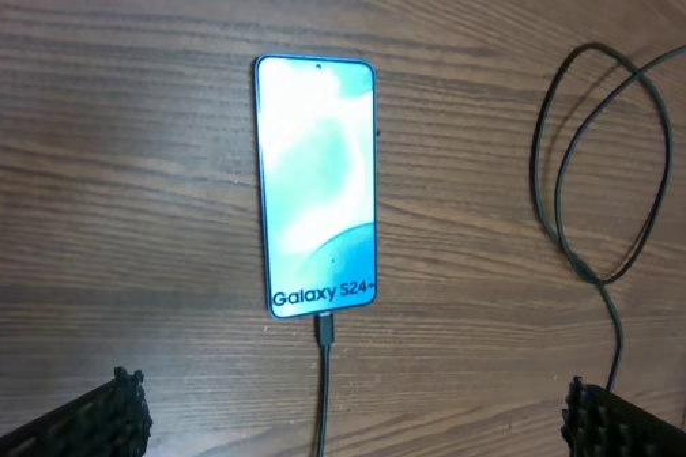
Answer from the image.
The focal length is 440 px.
From the jaws, how far left or right is the phone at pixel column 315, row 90?
a) right: 27 millimetres
b) left: 27 millimetres
=> b)
Relative to the claw's center line in the wrist camera, how far up or down is the phone?
a) up: 40 millimetres
b) down: 40 millimetres
=> a)
How far away along the pointing direction is the phone from the gripper fingertips?
a) 360 millimetres
b) 205 millimetres
=> b)
